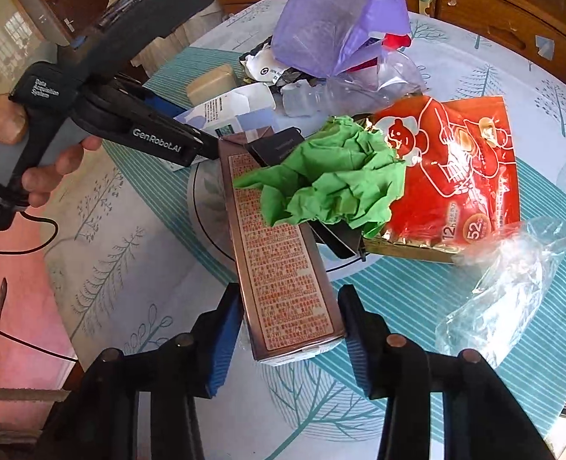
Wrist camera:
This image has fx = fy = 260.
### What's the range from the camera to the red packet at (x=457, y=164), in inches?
5.0in

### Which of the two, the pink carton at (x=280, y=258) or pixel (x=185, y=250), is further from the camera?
pixel (x=185, y=250)

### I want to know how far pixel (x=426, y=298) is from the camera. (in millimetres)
144mm

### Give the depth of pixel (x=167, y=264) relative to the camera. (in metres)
0.200m

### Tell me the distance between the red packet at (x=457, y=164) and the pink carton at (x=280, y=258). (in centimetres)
11.7cm

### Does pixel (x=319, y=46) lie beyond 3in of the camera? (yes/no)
yes

